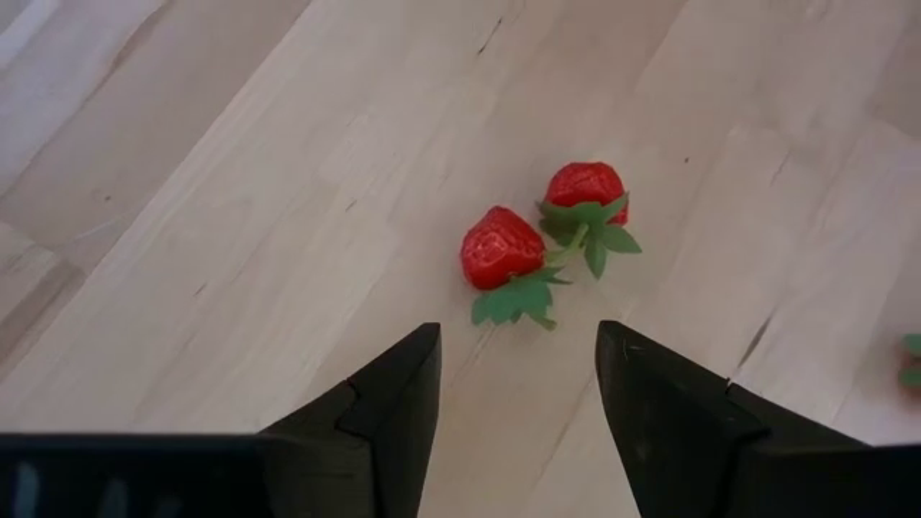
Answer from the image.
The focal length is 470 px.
Input: Robot, is the small red leafy strawberry at <504, 249> under 1in from your finger tips?
a: Yes b: No
Output: b
